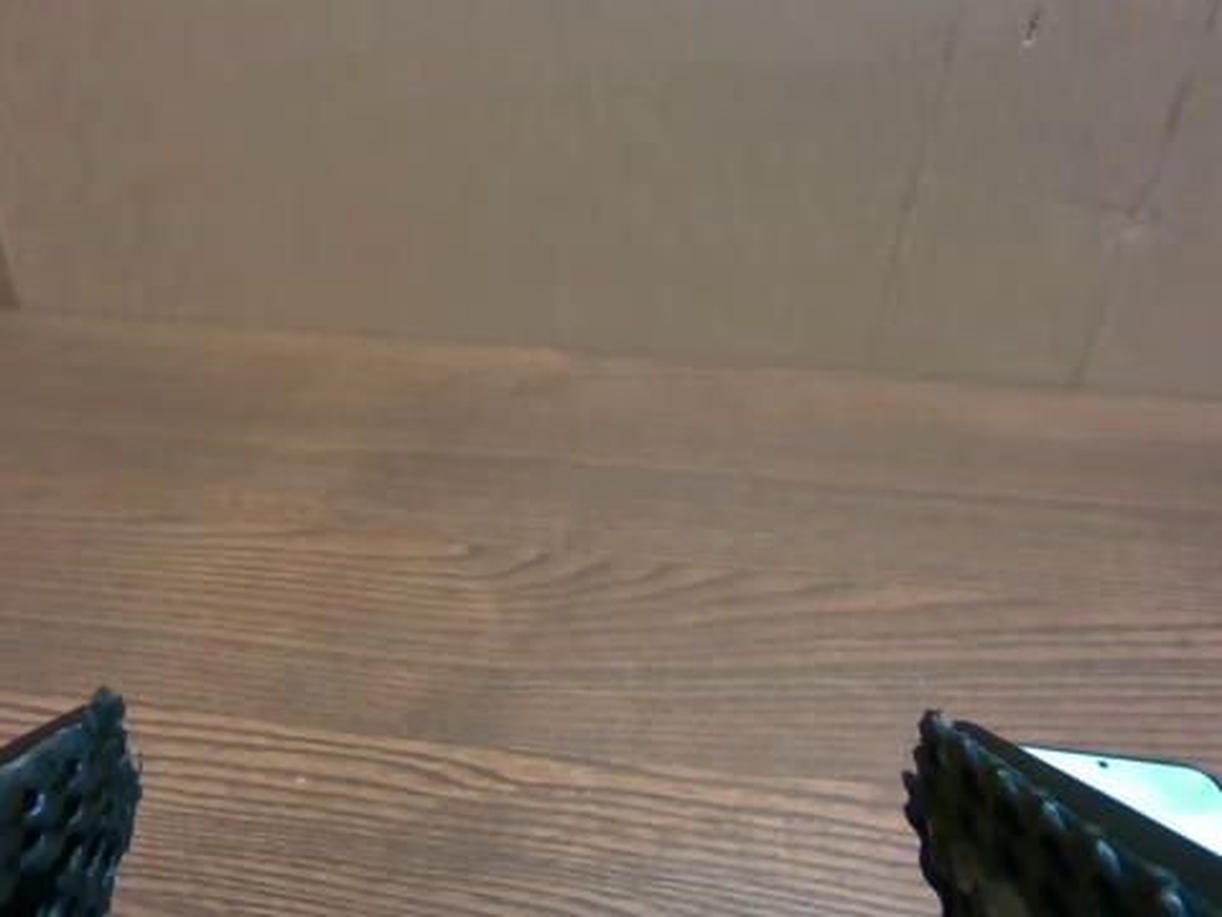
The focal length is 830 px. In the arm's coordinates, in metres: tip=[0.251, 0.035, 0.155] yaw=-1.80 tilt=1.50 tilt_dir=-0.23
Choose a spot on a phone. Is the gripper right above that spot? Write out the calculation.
Phone: at (1159, 788)
Going straight down, the gripper lands: below the picture
Error right in the picture ≈ 0.225 m
Error up in the picture ≈ 0.123 m
Picture right, in the arm's axes = (cos(yaw), sin(yaw)) = (cos(-1.80), sin(-1.80)) = (-0.227, -0.974)
Picture up, in the arm's axes = (-sin(yaw), cos(yaw)) = (0.974, -0.227)
Move = error right × picture right + error up × picture up = 0.225 × (-0.227, -0.974) + 0.123 × (0.974, -0.227) = (0.069, -0.247) m
New position = tip + move = (0.251, 0.035) + (0.069, -0.247) = (0.320, -0.212) m
Length of the move = √(0.069² + (-0.247)²) = 0.256 m
Lined up (within 0.02 m)? 0.256 ≥ 0.02, so no
